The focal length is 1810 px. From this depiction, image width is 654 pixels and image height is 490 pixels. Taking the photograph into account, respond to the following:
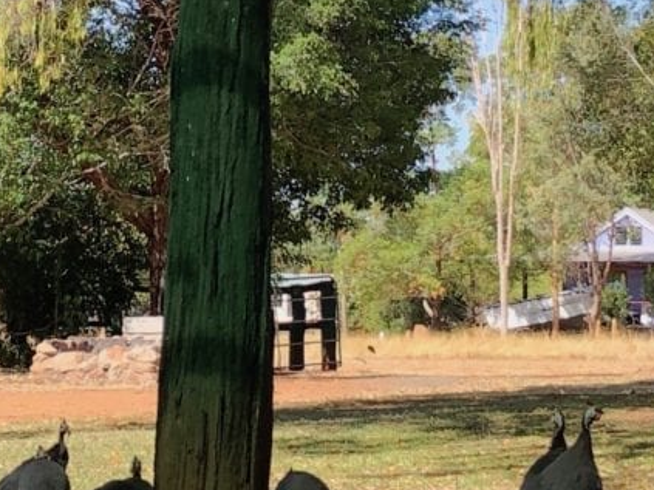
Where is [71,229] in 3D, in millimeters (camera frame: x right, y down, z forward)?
(-3995, -237, 28191)

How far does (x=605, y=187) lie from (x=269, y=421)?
44.5 m

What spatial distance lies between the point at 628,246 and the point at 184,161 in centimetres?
6211

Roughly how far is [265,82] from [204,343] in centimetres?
86

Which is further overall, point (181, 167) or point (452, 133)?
point (452, 133)

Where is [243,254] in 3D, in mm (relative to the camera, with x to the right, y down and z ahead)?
(-260, 29, 5619)

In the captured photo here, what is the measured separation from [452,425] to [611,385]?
6.53 meters

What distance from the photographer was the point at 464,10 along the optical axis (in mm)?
29716

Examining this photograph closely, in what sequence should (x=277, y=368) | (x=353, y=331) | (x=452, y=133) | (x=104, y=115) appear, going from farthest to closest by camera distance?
1. (x=452, y=133)
2. (x=353, y=331)
3. (x=277, y=368)
4. (x=104, y=115)

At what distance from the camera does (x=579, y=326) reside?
56493 millimetres

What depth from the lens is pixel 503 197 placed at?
55.2 metres

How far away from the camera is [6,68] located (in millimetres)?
22221

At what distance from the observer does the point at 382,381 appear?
24589mm

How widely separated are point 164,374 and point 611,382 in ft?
59.4

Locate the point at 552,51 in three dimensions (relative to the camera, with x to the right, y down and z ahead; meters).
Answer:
(2.02, -1.73, 16.19)

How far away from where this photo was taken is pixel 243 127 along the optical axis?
5.67 m

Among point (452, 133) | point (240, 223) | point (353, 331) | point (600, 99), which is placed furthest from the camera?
point (452, 133)

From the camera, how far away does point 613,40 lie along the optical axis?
110 feet

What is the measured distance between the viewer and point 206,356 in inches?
220

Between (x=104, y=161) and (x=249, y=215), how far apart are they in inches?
743

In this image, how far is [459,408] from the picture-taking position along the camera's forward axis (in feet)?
60.9

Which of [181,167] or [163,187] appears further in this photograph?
[163,187]

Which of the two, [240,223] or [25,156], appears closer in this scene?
[240,223]
